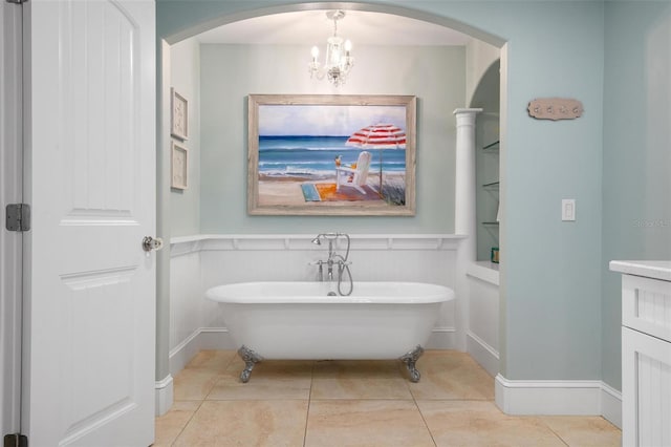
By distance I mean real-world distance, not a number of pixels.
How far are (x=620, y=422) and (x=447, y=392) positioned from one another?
915mm

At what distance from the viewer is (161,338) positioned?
2547mm

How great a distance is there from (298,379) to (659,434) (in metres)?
2.14

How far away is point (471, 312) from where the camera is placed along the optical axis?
3691 mm

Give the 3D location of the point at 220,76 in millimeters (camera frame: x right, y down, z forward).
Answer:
(-963, -1236, 3799)

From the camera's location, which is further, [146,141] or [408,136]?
[408,136]

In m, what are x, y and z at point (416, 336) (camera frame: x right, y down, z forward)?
(0.52, 0.73, 2.92)

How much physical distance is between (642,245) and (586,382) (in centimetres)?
85

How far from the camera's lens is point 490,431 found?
2.30 m

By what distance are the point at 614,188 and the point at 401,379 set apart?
5.71ft

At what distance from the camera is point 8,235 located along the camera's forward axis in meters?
1.53

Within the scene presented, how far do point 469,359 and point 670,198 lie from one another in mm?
1963

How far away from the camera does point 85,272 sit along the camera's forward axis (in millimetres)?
1749

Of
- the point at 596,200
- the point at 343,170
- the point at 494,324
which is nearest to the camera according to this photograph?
the point at 596,200

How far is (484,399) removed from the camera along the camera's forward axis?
8.96ft

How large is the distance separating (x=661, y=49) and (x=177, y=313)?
3226 millimetres

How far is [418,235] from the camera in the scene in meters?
3.73

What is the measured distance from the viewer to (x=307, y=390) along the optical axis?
2.84 meters

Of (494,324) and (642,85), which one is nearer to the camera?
(642,85)

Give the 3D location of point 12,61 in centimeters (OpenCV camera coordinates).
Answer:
(-109, -55, 153)

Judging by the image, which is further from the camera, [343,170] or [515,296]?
[343,170]

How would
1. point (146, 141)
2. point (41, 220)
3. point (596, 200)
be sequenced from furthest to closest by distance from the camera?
point (596, 200), point (146, 141), point (41, 220)

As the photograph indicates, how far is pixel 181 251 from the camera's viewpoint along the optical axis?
333 centimetres
